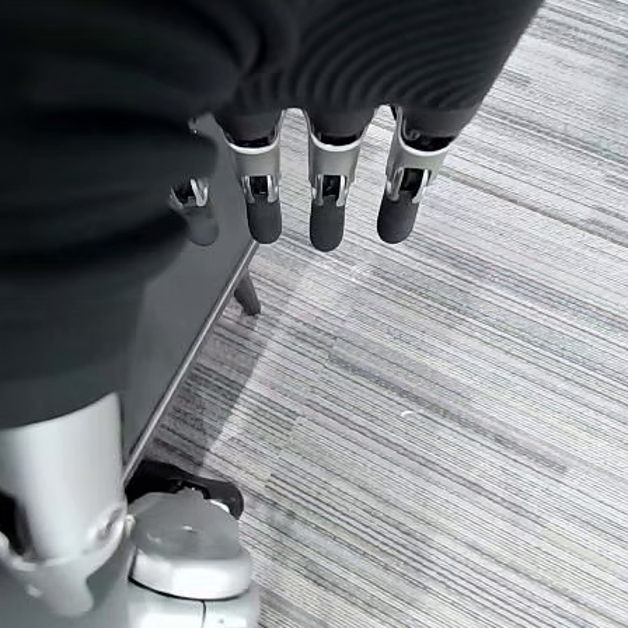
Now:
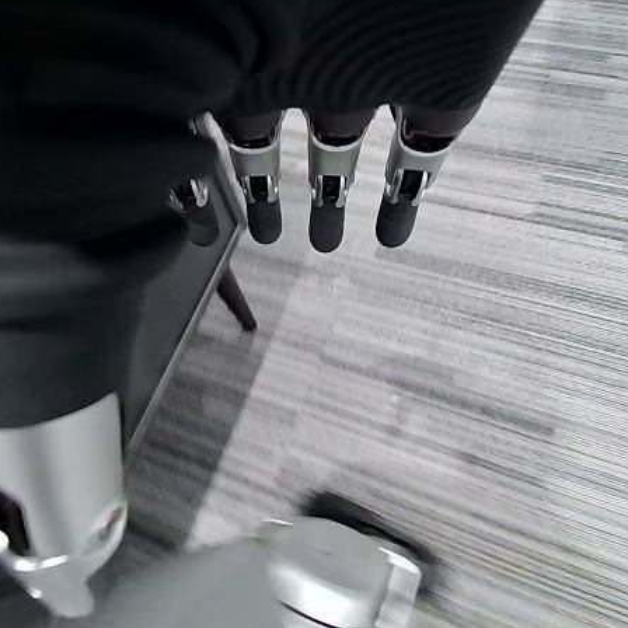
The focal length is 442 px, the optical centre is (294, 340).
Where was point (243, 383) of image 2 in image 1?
[239, 374]
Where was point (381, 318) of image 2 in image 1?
[402, 320]
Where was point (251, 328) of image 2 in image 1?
[254, 313]
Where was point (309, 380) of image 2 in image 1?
[313, 381]
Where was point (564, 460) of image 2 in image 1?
[572, 502]
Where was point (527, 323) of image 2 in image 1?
[560, 348]
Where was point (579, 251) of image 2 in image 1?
out of view
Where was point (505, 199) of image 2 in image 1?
[560, 197]
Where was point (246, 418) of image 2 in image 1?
[239, 414]
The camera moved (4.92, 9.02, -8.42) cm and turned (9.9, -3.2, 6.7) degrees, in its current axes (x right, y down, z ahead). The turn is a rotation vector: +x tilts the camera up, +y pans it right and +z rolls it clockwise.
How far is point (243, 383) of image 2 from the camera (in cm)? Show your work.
Same point in image 1: (239, 374)
Lens distortion: small
Without the rotation = (239, 374) rotated by (-9.9, 3.2, -6.7) degrees = (272, 457)
Shift in y = 457 - 383 = 74 px
Pixels from centre = 457 - 340 = 117 px
Depth = (focal length * move down - pixels from centre * move ahead) / shift = (442 * 9.02 - 117 * (-8.42)) / 74 = (3986.84 - (-985.14)) / 74 = 4971.98 / 74 = 67.2 cm
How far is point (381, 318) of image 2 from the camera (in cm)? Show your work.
Same point in image 1: (402, 320)
Lens distortion: small
Without the rotation = (402, 320) rotated by (-9.9, 3.2, -6.7) degrees = (430, 383)
Shift in y = 383 - 318 = 65 px
Pixels from centre = 383 - 340 = 43 px
Depth = (focal length * move down - pixels from centre * move ahead) / shift = (442 * 9.02 - 43 * (-8.42)) / 65 = (3986.84 - (-362.06)) / 65 = 4348.9 / 65 = 66.9 cm
